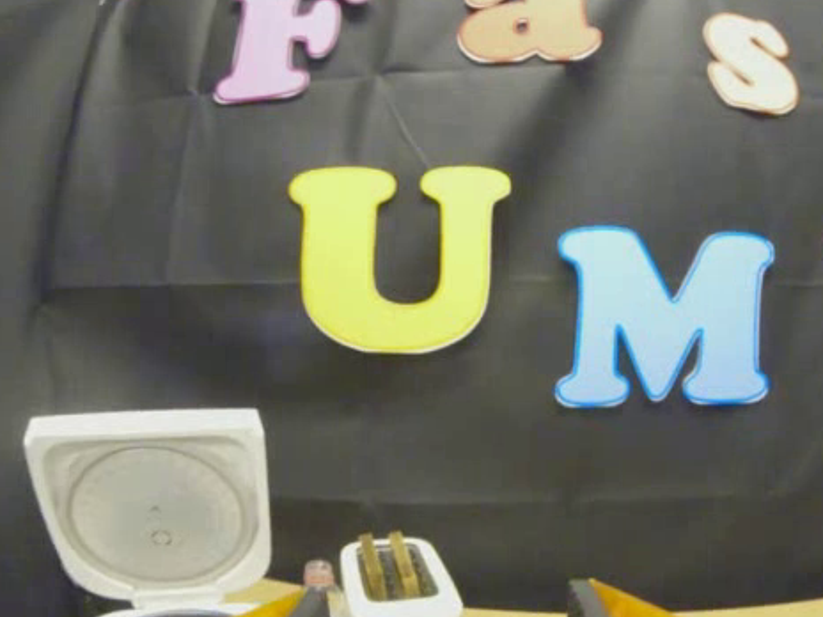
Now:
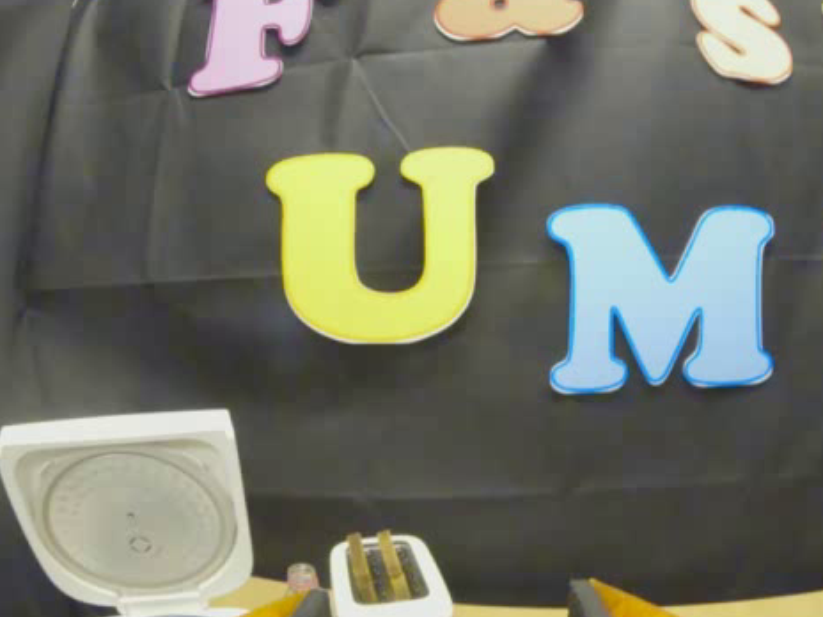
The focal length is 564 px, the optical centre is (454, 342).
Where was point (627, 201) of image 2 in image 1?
[635, 224]
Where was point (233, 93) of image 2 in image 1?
[259, 102]
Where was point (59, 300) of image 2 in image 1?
[73, 298]
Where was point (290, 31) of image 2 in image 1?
[317, 44]
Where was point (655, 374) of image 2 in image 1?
[656, 391]
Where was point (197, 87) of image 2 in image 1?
[223, 95]
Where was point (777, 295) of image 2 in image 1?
[775, 318]
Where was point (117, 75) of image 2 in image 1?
[144, 78]
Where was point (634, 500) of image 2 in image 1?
[631, 510]
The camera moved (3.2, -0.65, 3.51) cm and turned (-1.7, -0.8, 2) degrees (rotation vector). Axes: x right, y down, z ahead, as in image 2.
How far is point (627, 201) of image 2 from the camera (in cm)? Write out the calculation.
Same point in image 1: (635, 224)
Lens distortion: too large to triangulate
Depth ≈ 79.6 cm
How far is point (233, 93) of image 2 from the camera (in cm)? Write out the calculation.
Same point in image 1: (259, 102)
Lens distortion: too large to triangulate
Depth ≈ 87.3 cm
